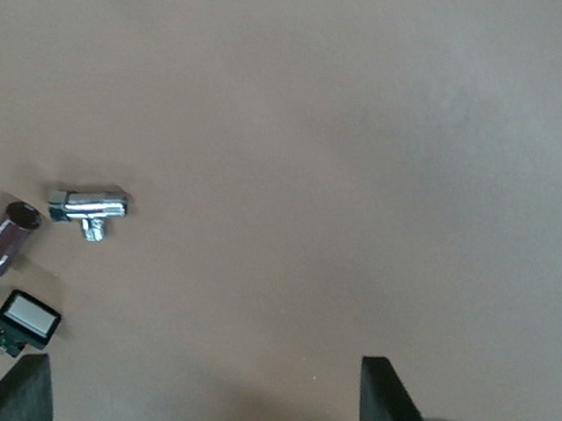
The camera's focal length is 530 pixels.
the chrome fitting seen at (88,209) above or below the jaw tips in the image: above
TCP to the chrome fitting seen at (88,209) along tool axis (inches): 9.6
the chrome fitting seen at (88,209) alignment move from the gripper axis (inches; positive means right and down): -4.2, -1.0
